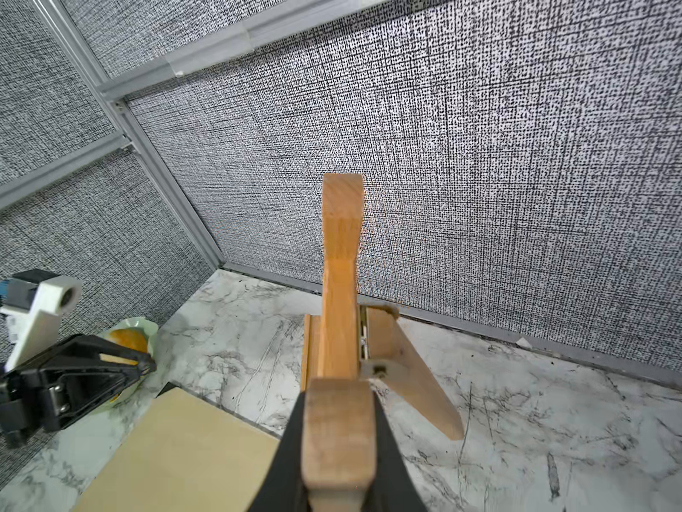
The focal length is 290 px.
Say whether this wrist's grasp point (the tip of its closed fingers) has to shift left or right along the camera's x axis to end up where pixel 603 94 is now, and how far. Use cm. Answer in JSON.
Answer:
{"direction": "right", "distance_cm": 22.8}

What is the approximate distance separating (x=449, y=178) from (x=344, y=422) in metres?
0.359

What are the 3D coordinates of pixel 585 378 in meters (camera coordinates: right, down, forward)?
(0.335, 0.156, 0.399)

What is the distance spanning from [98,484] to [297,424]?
0.660 metres

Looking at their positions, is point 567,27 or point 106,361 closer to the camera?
point 567,27

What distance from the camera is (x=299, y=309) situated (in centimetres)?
66.0

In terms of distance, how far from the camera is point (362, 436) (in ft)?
0.203

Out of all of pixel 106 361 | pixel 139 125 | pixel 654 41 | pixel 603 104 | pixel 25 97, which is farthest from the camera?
pixel 139 125

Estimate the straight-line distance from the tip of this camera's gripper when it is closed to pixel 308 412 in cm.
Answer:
3.7

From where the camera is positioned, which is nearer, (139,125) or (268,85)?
(268,85)

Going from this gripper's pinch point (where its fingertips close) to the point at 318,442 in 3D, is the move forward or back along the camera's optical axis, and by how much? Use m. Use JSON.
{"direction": "back", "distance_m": 0.036}

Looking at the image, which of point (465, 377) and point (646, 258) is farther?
point (465, 377)

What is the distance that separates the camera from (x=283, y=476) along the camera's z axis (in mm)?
62

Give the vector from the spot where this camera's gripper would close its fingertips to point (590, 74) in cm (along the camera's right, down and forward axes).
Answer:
(21.3, -19.3, 14.6)

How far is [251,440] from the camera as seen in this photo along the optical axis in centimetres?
47.2

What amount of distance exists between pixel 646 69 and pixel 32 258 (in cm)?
92.1

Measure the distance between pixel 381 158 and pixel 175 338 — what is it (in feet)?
2.103

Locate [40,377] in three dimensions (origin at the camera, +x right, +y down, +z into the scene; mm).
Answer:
(-287, 109, 272)

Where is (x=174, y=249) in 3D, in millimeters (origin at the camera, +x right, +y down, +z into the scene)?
(-443, -17, 757)

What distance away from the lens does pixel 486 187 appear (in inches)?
13.89

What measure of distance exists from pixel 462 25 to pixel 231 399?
62.1 cm

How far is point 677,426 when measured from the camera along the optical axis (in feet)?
1.116

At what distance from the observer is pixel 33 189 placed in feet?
1.758

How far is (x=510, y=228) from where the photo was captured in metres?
0.374

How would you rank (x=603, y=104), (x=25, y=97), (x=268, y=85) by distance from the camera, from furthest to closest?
(x=25, y=97)
(x=268, y=85)
(x=603, y=104)

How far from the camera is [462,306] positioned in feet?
1.646

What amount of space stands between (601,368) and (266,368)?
1.777 ft
